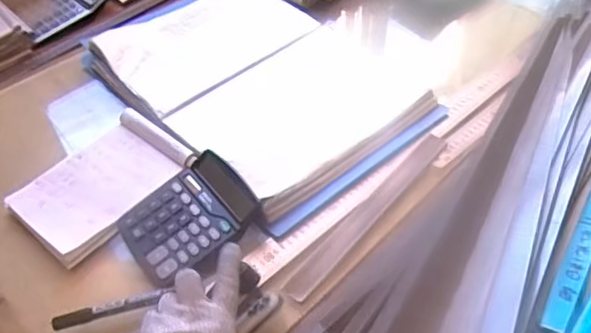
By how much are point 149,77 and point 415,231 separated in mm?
466

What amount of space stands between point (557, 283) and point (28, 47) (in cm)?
89.6

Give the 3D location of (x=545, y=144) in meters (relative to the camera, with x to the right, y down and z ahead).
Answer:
(0.311, -0.027, 0.712)

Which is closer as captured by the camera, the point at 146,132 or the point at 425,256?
the point at 425,256

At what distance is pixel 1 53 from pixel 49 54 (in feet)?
0.255

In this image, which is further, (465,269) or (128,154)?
(128,154)

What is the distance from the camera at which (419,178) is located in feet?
2.310

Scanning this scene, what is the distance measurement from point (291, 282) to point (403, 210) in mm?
161

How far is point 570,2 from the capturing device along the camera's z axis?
0.955 meters

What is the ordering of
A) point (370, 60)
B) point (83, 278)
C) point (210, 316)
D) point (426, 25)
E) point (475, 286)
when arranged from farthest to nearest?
1. point (426, 25)
2. point (370, 60)
3. point (83, 278)
4. point (475, 286)
5. point (210, 316)

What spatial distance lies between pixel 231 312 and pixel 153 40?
563 mm

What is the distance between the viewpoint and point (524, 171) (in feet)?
2.227

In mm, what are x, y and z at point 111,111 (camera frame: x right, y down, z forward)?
(-270, -81, 822)

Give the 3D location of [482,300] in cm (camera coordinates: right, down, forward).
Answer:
(18.2, 13.0, 56.0)

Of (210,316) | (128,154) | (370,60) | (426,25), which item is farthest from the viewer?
(426,25)

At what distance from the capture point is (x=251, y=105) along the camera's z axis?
31.66 inches

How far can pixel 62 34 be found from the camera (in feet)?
3.327

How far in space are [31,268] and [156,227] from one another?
153 millimetres

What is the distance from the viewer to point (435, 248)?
0.611 meters

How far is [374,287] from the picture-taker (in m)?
0.585

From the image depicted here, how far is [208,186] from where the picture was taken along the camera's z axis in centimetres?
67.9

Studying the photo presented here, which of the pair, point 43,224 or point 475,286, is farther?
point 43,224

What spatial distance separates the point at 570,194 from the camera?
2.181ft
